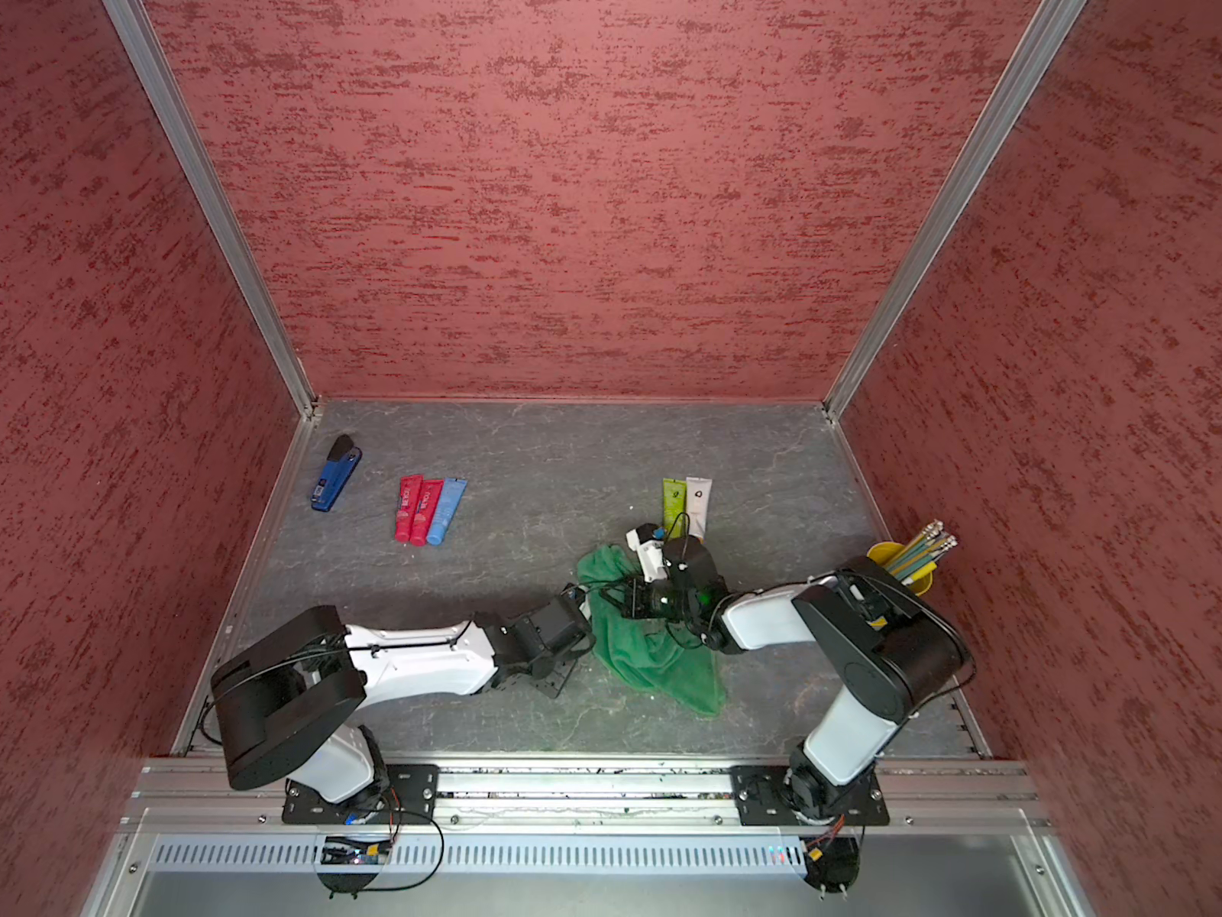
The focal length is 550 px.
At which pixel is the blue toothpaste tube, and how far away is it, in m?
(451, 495), 1.061 m
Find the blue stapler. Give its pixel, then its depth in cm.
(344, 457), 112.2 cm
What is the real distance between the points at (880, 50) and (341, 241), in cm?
86.0
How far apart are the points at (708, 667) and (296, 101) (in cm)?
104.4
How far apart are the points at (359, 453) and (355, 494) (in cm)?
9.6
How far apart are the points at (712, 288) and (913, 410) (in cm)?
43.2
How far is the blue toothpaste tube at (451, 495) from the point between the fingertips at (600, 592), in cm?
33.8
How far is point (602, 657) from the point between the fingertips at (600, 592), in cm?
11.0
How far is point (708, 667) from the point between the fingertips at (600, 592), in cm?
20.3
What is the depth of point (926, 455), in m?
0.985
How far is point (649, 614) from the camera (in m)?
0.849
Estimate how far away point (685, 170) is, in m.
0.868
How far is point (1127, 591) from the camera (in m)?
0.641
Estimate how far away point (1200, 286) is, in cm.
57.1
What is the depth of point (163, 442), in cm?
80.8
